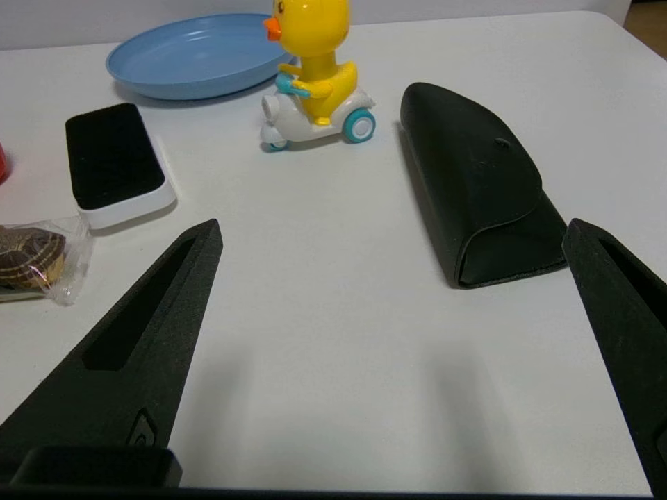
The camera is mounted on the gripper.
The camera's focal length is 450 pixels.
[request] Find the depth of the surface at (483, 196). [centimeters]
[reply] approximately 23.0 centimeters
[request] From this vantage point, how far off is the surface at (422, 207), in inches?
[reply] approximately 11.4 inches
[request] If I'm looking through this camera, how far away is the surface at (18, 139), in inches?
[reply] approximately 16.2 inches
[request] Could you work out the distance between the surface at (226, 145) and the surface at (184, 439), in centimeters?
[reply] approximately 24.3 centimeters
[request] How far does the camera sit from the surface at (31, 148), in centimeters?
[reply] approximately 39.8 centimeters
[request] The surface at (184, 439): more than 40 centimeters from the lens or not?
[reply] no
